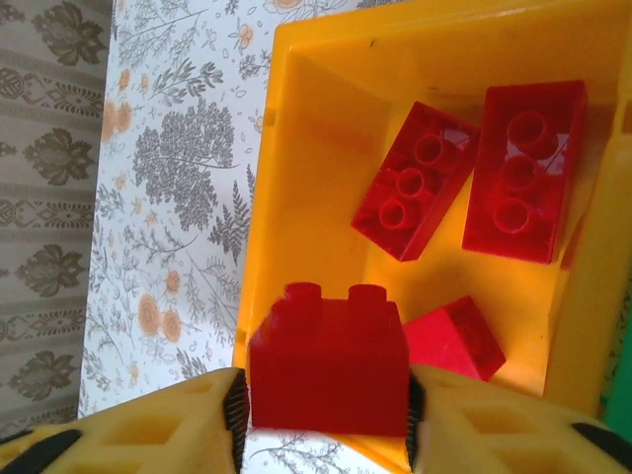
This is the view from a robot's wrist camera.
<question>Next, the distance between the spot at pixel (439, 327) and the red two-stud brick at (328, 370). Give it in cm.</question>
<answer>8.5</answer>
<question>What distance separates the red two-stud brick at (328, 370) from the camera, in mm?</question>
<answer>80</answer>
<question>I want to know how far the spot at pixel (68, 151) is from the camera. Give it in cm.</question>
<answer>46.6</answer>
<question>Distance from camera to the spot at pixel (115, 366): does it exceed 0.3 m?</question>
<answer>Yes.</answer>
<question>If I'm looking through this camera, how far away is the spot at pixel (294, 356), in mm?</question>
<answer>80</answer>
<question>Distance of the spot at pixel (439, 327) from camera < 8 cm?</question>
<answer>No.</answer>
